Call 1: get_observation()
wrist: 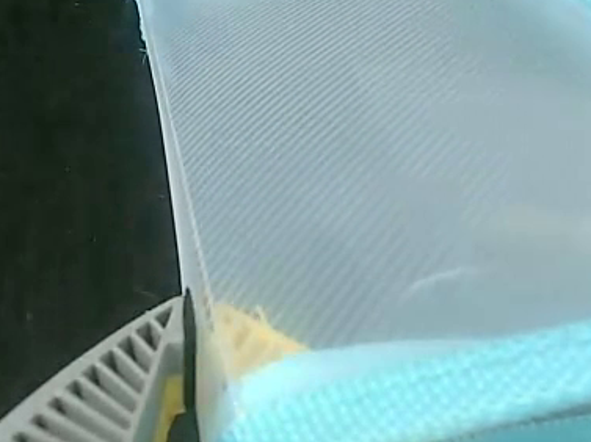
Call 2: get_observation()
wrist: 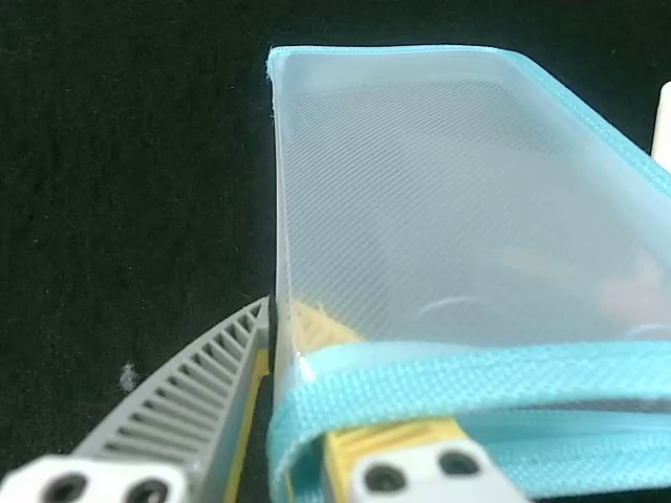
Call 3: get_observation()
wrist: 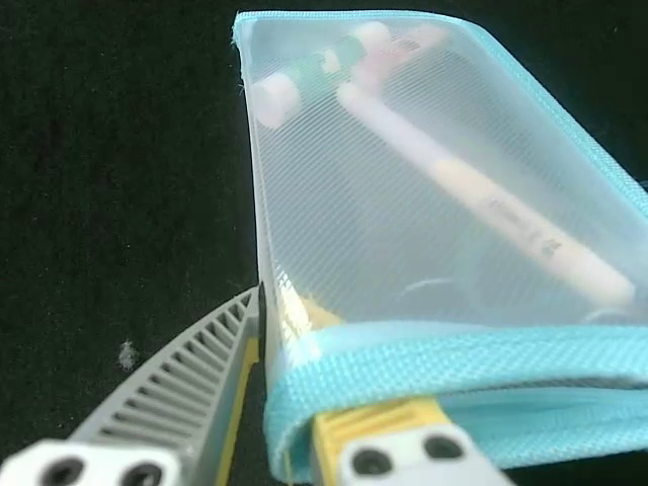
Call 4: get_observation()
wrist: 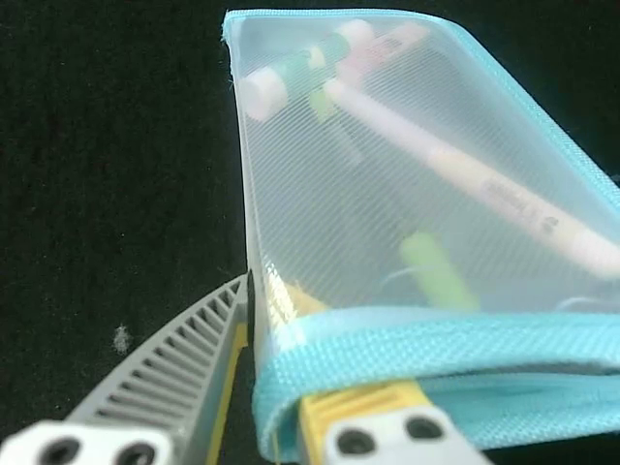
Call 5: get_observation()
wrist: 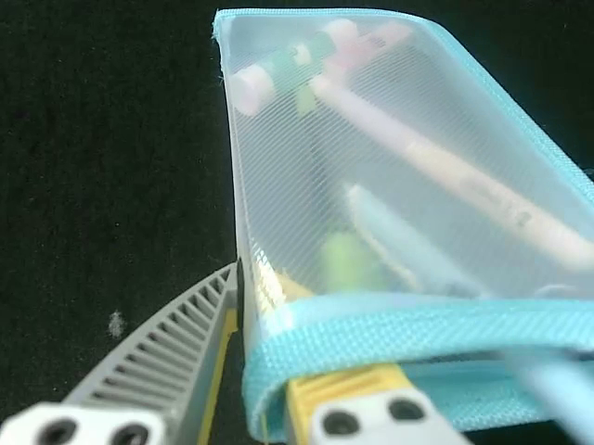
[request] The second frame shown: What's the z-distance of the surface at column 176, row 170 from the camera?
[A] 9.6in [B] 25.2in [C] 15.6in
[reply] A
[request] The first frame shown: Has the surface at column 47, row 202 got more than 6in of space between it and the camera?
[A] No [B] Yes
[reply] B
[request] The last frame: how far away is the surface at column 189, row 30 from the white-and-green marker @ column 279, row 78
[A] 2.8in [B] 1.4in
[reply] A
